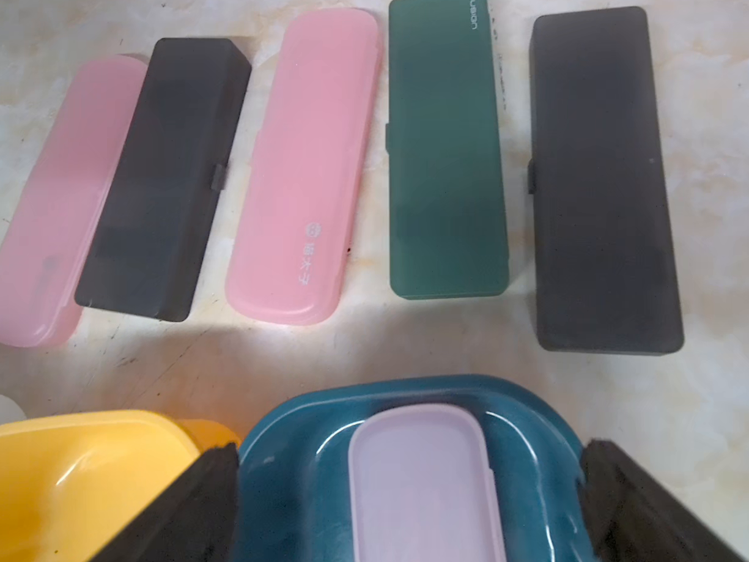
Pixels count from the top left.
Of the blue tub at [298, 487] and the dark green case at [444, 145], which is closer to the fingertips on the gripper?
blue tub
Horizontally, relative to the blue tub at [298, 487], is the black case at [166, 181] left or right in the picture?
left
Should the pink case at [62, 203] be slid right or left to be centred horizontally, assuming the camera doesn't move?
right
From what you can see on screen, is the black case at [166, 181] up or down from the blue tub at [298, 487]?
up
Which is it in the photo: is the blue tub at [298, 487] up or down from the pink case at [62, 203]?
down
